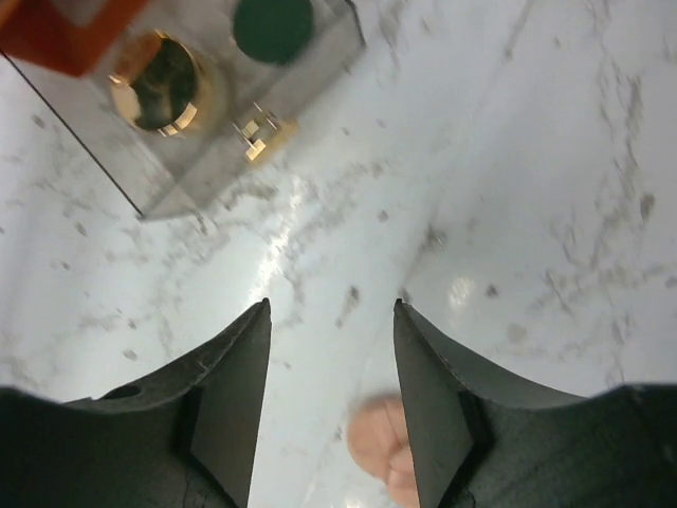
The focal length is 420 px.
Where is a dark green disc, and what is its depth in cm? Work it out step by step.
Position in the image: (271, 29)
Edges: (233, 32), (312, 32)
Apparent span = 312 - 233 = 79 px
Real span ≈ 5.0 cm
Distance from the camera = focal length * real span / apparent span = 420 * 5.0 / 79 = 26.6 cm
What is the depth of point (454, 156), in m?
0.257
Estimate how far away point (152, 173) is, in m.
0.297
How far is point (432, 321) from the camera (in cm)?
27.4
